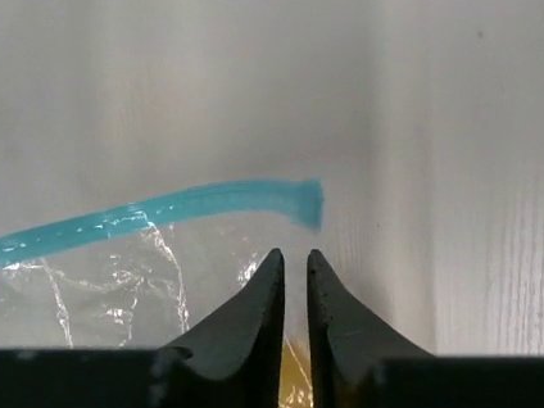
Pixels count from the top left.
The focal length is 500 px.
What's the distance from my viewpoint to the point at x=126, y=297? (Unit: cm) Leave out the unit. 37.2
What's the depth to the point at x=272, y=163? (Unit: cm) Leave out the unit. 33.6
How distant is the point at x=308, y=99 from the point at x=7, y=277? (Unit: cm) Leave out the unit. 27.9
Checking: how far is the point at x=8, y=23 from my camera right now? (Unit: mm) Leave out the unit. 404
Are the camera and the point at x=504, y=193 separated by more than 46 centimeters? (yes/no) No.
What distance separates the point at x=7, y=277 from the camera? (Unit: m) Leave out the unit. 0.406
